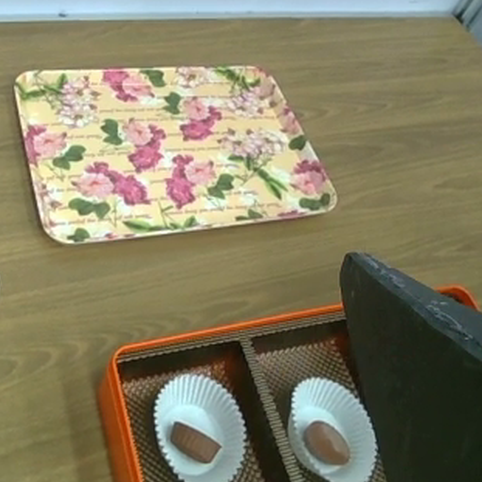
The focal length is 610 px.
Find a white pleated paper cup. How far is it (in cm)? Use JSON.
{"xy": [320, 399], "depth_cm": 46.2}
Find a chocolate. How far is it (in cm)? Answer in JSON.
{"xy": [196, 445], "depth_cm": 42.3}
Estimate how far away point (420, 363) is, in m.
0.10
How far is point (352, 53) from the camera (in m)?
0.81
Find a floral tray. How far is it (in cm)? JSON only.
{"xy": [158, 151], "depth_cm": 60.9}
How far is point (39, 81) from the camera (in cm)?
62.2
